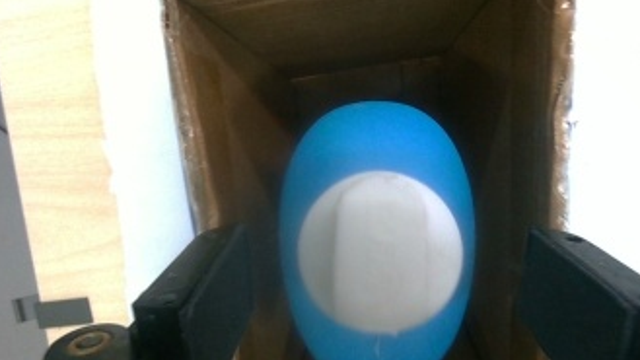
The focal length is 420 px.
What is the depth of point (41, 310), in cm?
33.1
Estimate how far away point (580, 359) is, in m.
0.075
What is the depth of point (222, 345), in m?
0.080
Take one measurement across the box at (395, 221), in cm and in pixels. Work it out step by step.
True span ≈ 8.2 cm
Opposite edges: (197, 221), (561, 221)
Apparent span = 561 − 197 = 364 px
